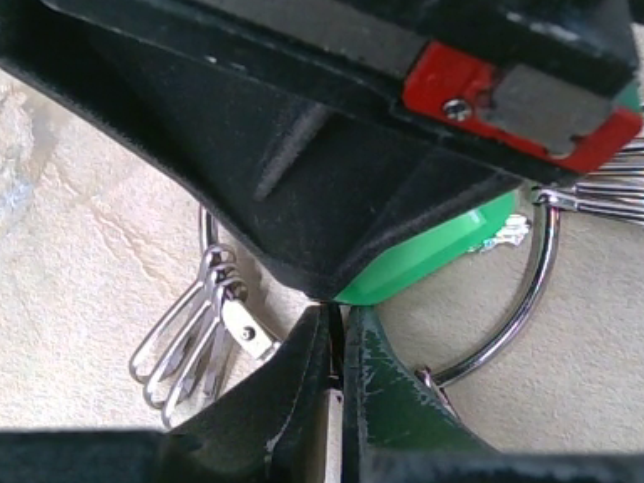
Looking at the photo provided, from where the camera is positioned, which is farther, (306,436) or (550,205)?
(550,205)

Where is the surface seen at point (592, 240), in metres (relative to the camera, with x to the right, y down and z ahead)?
(0.060, 0.000, 0.140)

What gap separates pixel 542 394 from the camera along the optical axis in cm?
14.0

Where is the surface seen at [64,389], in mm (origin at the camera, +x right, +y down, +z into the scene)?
(-66, 38, 176)

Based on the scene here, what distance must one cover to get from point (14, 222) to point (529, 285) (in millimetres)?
140

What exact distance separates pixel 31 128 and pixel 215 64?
0.524 feet

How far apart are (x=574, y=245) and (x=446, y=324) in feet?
0.11

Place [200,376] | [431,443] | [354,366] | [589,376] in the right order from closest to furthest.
[431,443], [354,366], [589,376], [200,376]

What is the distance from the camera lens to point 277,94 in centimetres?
8.8

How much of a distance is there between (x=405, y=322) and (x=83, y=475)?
0.398ft

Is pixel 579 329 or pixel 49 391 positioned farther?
pixel 49 391

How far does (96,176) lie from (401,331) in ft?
0.31

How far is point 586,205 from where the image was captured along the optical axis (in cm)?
14.1

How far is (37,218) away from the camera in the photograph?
187 mm

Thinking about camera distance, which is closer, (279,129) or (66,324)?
(279,129)

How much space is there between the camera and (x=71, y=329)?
7.03 inches

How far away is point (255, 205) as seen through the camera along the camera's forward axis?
0.11 m

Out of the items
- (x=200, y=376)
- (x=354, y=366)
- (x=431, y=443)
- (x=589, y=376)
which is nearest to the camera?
(x=431, y=443)

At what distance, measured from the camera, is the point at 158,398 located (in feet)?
0.55

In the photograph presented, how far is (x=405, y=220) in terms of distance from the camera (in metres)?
0.10

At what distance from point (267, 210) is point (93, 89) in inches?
1.42

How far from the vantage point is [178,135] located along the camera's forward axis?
0.319ft

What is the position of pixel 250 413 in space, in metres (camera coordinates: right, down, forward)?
(-0.009, 0.023, 0.089)
